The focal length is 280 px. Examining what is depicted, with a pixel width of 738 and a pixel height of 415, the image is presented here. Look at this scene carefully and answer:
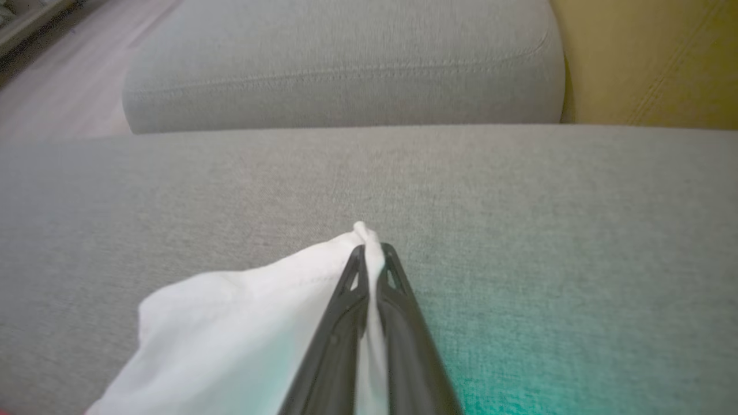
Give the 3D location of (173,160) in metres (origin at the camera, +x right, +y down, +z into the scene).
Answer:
(-0.152, -0.055, 0.217)

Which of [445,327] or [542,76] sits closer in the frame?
[445,327]

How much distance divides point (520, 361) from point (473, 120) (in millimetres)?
256

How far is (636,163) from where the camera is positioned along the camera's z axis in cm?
14.0

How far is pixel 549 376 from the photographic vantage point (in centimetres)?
9.5

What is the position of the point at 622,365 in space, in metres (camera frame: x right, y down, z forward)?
(0.086, 0.046, 0.092)

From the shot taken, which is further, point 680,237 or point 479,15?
point 479,15

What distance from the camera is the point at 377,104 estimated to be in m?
0.30

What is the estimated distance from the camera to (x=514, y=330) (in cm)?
10.5

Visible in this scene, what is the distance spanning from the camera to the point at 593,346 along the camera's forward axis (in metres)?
0.10

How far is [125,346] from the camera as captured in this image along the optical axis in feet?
0.42

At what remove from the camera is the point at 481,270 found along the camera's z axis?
0.12m

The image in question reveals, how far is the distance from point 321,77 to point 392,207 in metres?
0.22

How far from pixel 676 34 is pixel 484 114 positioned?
15.0 centimetres

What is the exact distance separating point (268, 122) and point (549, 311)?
0.33 meters

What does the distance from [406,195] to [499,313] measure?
0.242 feet

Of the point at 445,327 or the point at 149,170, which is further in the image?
the point at 149,170

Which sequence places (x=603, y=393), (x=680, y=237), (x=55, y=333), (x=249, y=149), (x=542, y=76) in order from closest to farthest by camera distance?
(x=603, y=393)
(x=680, y=237)
(x=55, y=333)
(x=249, y=149)
(x=542, y=76)

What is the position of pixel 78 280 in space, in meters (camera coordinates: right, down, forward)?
(-0.171, 0.029, 0.159)

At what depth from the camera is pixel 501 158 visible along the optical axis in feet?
0.52

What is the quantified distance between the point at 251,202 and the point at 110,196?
0.413 feet

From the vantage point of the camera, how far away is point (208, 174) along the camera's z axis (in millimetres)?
198

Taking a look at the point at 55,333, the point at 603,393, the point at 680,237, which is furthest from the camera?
the point at 55,333
